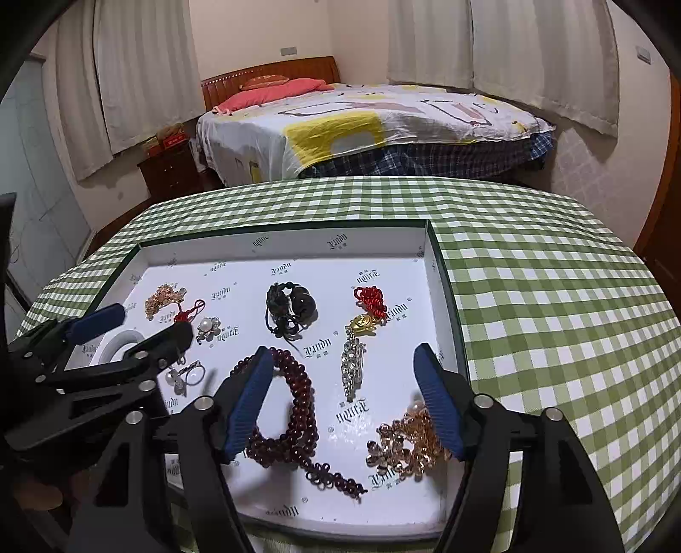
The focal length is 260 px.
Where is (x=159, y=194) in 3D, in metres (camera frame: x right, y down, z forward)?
(-1.501, -0.729, 1.631)

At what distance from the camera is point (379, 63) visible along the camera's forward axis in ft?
5.404

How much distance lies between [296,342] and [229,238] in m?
0.129

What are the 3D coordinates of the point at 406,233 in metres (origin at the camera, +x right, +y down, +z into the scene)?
(0.051, -0.042, 0.210)

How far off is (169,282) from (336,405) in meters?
0.221

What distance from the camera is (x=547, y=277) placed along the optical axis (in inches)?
7.49

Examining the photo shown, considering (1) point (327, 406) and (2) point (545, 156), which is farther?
(2) point (545, 156)

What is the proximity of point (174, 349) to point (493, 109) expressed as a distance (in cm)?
133.6

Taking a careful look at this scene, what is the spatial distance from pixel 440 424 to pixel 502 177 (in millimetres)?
1137

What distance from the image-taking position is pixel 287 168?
435mm

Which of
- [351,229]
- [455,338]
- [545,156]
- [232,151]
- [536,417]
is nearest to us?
[536,417]

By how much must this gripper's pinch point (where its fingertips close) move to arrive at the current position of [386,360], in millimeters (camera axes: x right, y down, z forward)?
(25, 11, 27)

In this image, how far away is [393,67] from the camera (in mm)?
1471

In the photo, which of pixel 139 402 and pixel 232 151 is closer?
pixel 139 402

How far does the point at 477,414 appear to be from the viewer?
6.8 centimetres

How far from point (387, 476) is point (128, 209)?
9.091ft

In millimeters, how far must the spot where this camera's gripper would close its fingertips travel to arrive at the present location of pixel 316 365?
38

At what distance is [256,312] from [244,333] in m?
0.020

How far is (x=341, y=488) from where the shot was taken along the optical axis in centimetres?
10.1

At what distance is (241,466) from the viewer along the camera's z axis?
0.113 m

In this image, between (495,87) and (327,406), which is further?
(495,87)

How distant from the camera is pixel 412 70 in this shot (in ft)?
4.476

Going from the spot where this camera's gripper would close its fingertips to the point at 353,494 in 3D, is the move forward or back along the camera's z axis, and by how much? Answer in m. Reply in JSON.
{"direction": "back", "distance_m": 0.029}

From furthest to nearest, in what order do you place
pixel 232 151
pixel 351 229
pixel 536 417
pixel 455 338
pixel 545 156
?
pixel 545 156, pixel 232 151, pixel 351 229, pixel 455 338, pixel 536 417

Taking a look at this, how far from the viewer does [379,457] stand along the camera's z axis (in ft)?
0.371

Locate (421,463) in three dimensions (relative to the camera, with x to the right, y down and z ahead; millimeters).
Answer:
(39, 92, 106)

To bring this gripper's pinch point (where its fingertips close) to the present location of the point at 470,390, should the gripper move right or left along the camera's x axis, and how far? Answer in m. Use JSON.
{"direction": "right", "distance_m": 0.044}
